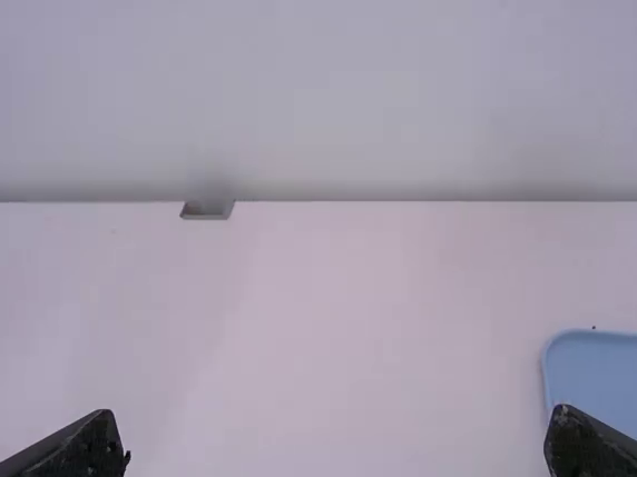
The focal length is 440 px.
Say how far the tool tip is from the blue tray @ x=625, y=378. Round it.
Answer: 0.35 metres.
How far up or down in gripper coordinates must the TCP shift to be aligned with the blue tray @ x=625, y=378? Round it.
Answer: 0.15 metres down.
